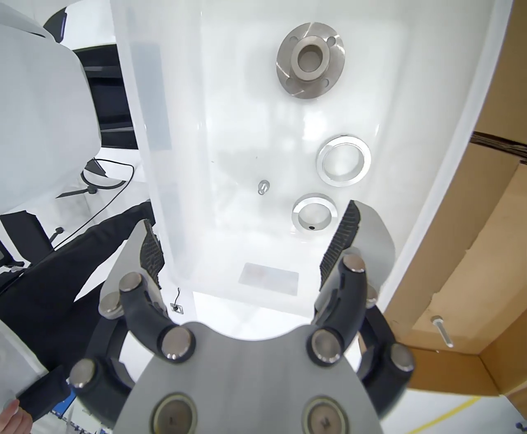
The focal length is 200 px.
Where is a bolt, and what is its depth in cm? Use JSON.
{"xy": [442, 331], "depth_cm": 25.1}
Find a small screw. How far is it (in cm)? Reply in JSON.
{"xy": [263, 186], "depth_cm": 22.6}
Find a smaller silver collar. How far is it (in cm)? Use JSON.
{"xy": [314, 213], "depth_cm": 23.0}
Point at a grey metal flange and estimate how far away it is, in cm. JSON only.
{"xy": [309, 61], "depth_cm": 15.1}
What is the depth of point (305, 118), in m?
0.19
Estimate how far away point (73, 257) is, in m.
0.69
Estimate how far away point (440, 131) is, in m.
0.17
